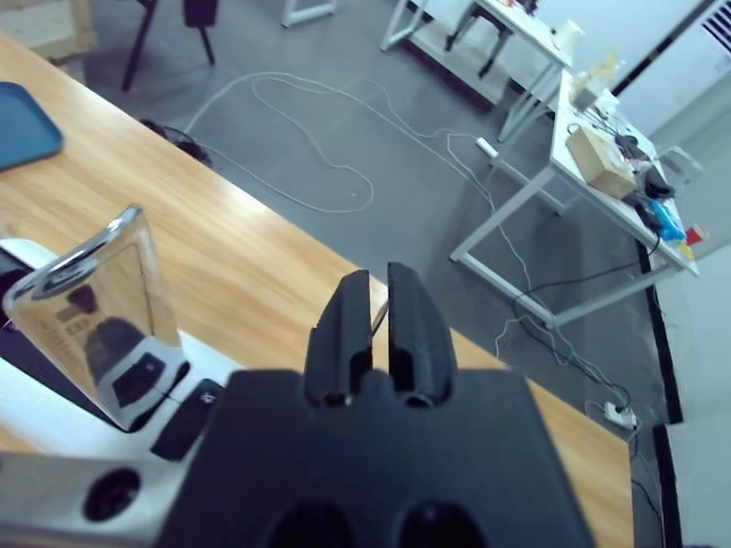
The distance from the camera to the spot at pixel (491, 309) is 1.88 m.
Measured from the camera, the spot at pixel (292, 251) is 0.57 m away.
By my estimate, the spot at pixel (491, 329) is 1.81 m from the camera.
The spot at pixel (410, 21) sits 3.37 m from the camera.
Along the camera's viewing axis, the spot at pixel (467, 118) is 3.00 m out.
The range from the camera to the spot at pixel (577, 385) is 1.89 m.
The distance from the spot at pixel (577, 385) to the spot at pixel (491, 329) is 0.61 m.
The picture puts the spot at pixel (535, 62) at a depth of 3.59 m.
